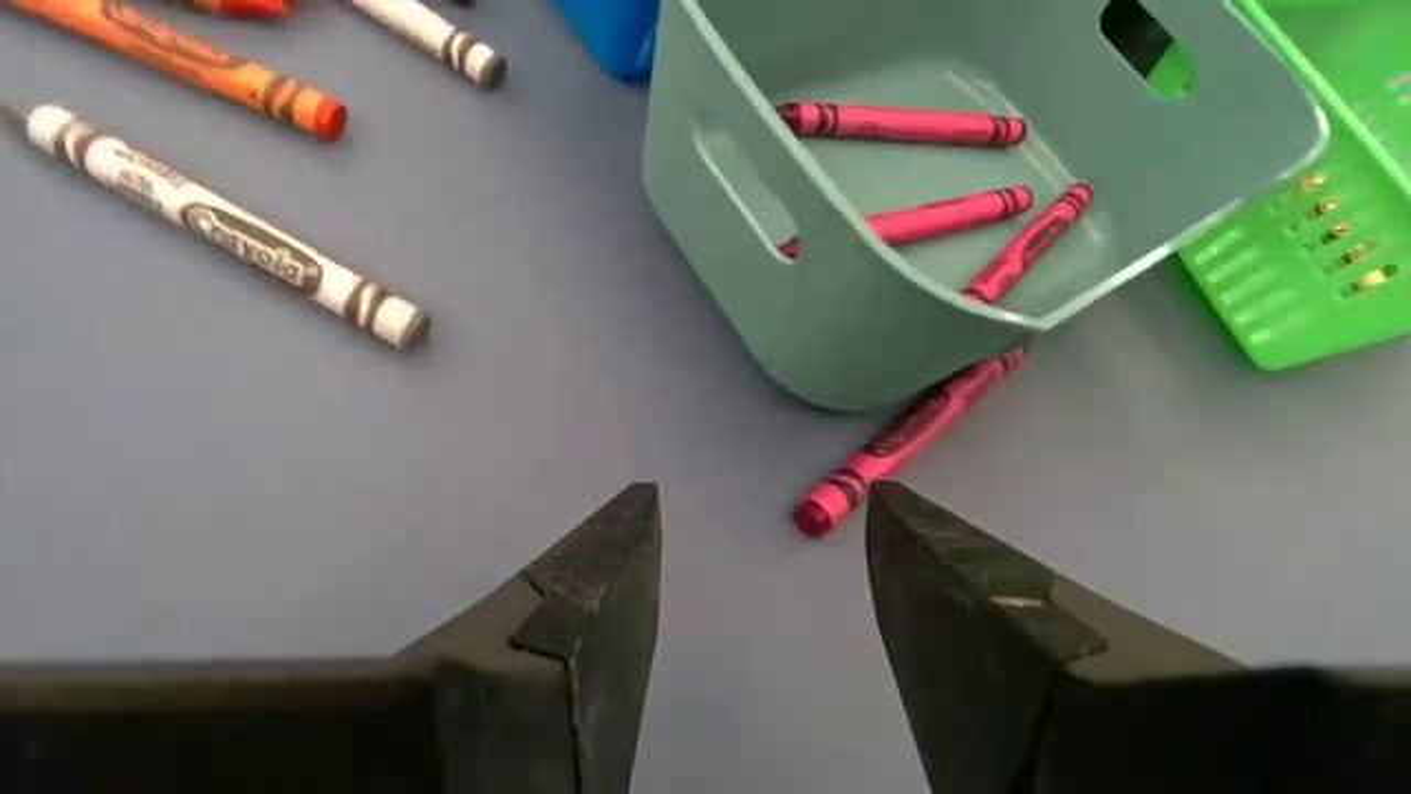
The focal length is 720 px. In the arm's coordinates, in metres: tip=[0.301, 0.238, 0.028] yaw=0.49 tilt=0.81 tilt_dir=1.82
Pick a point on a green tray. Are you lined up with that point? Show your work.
Green tray: pixel (1286, 265)
Going straight down, the gripper lands at: (708, 564)
Offset right in the picture ≈ 0.153 m
Offset up in the picture ≈ 0.081 m
Picture right, in the arm's axes = (cos(yaw), sin(yaw)) = (cos(0.49), sin(0.49)) = (0.882, 0.471)
Picture up, in the arm's axes = (-sin(yaw), cos(yaw)) = (-0.471, 0.882)
Move = offset right * picture right + offset up * picture up = 0.153 * (0.882, 0.471) + 0.081 * (-0.471, 0.882) = (0.097, 0.144) m
Target = tip + move = (0.301, 0.238) + (0.097, 0.144) = (0.398, 0.382) m
Distance to move = sqrt(0.097^2 + 0.144^2) = 0.174 m
Lined up (within 0.02 m)? 0.174 >= 0.02, so no
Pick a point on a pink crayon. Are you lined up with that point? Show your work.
Pink crayon: pixel (1021, 254)
Going straight down, the gripper lands at: (708, 564)
Offset right in the picture ≈ 0.088 m
Offset up in the picture ≈ 0.087 m
Picture right, in the arm's axes = (cos(yaw), sin(yaw)) = (cos(0.49), sin(0.49)) = (0.882, 0.471)
Picture up, in the arm's axes = (-sin(yaw), cos(yaw)) = (-0.471, 0.882)
Move = offset right * picture right + offset up * picture up = 0.088 * (0.882, 0.471) + 0.087 * (-0.471, 0.882) = (0.037, 0.118) m
Target = tip + move = (0.301, 0.238) + (0.037, 0.118) = (0.338, 0.356) m
Distance to move = sqrt(0.037^2 + 0.118^2) = 0.124 m
Lined up (within 0.02 m)? 0.124 >= 0.02, so no
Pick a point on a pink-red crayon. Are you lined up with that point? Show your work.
Pink-red crayon: pixel (913, 124)
Going straight down, the gripper lands at: (708, 564)
Offset right in the picture ≈ 0.061 m
Offset up in the picture ≈ 0.126 m
Picture right, in the arm's axes = (cos(yaw), sin(yaw)) = (cos(0.49), sin(0.49)) = (0.882, 0.471)
Picture up, in the arm's axes = (-sin(yaw), cos(yaw)) = (-0.471, 0.882)
Move = offset right * picture right + offset up * picture up = 0.061 * (0.882, 0.471) + 0.126 * (-0.471, 0.882) = (-0.006, 0.140) m
Target = tip + move = (0.301, 0.238) + (-0.006, 0.140) = (0.295, 0.378) m
Distance to move = sqrt((-0.006)^2 + 0.140^2) = 0.140 m
Lined up (within 0.02 m)? 0.140 >= 0.02, so no
